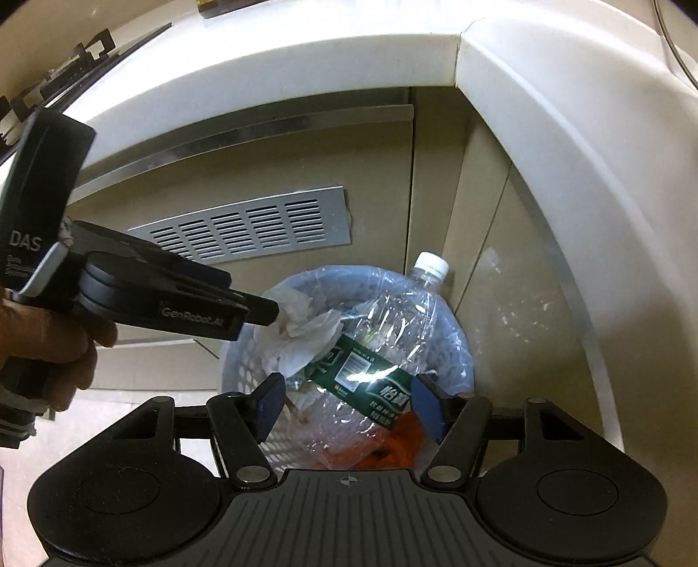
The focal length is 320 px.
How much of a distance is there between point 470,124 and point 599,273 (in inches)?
7.69

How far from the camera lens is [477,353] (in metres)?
0.30

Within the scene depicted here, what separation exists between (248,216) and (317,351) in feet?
0.50

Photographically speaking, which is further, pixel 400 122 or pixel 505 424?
pixel 400 122

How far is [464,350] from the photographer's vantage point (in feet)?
1.07

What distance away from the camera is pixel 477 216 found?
26.7cm

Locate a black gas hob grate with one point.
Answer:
(67, 78)

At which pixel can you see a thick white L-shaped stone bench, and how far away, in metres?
[305, 66], 0.172 metres

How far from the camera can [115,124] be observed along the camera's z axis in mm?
179

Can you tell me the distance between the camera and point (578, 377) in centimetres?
14.1

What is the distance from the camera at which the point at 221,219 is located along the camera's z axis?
31.5cm

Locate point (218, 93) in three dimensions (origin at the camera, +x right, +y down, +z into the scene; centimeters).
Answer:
(-8.4, -13.7, 18.0)

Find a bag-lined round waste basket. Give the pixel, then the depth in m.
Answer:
[244, 371], 0.321 m

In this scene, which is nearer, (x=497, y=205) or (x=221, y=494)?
(x=221, y=494)

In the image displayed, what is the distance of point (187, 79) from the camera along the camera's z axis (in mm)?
166

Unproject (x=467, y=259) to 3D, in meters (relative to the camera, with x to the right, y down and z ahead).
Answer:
(0.125, -0.036, 0.311)

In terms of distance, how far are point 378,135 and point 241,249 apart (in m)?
0.20

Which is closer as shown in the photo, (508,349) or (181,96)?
(181,96)

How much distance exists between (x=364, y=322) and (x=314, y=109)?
204mm

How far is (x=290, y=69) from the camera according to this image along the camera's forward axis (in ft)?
0.57
